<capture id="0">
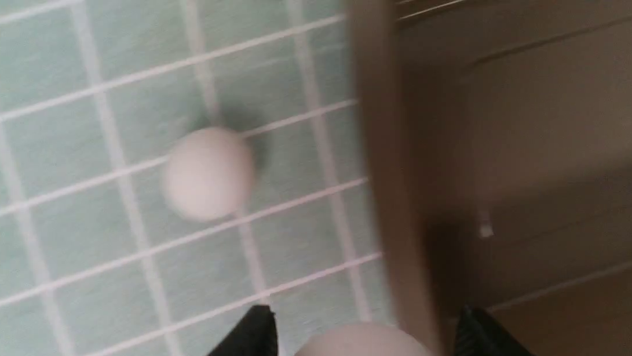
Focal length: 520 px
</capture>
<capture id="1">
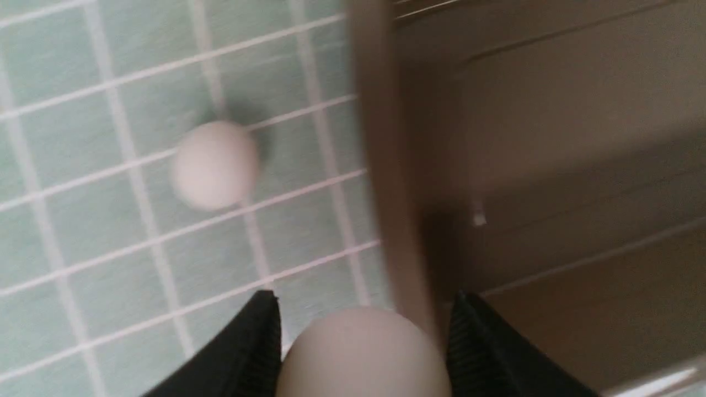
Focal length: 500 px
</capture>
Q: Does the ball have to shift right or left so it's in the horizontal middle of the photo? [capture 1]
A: right
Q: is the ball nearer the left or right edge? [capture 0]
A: left
